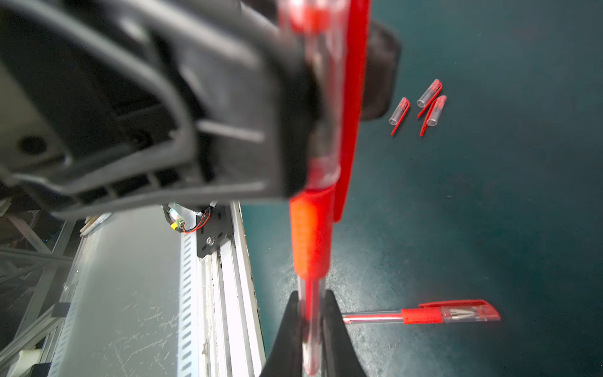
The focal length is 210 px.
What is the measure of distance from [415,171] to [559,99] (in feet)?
0.45

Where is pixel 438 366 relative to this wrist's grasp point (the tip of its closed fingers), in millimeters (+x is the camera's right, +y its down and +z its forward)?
(98, 78, 65)

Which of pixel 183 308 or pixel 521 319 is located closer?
pixel 521 319

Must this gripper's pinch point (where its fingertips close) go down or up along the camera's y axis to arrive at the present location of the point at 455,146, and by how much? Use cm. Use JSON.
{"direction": "up", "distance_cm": 8.7}

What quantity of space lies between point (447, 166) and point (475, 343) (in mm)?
144

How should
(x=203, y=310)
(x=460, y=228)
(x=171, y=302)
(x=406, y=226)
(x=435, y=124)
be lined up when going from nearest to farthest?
1. (x=460, y=228)
2. (x=406, y=226)
3. (x=435, y=124)
4. (x=203, y=310)
5. (x=171, y=302)

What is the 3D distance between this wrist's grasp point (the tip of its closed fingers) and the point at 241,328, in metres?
0.20

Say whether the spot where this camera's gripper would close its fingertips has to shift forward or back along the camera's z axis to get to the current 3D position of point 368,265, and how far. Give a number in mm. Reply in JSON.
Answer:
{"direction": "forward", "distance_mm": 120}

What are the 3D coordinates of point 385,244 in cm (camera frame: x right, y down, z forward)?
(7.8, 5.8, 21.6)

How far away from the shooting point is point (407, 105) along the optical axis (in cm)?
27.4

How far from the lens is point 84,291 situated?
48.5 cm

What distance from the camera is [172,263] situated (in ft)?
1.22

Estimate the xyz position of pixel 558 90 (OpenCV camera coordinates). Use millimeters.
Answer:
(238, -82, 201)

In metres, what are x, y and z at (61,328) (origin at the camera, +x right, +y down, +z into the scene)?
(-0.537, 0.291, 0.460)

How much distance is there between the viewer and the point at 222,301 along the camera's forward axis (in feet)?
0.93

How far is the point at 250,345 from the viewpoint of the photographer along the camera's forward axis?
0.24m

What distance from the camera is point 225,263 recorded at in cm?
30.9

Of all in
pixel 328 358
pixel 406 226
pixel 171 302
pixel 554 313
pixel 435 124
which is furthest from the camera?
pixel 171 302

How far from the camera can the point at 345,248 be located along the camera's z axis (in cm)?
23.4

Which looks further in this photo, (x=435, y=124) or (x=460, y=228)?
(x=435, y=124)

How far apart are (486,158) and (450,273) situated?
0.11m

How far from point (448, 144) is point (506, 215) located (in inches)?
3.28

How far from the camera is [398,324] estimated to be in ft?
0.60

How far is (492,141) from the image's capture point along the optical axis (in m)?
0.21

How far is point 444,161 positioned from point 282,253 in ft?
0.69

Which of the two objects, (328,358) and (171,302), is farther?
(171,302)

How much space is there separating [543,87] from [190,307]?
48.5 centimetres
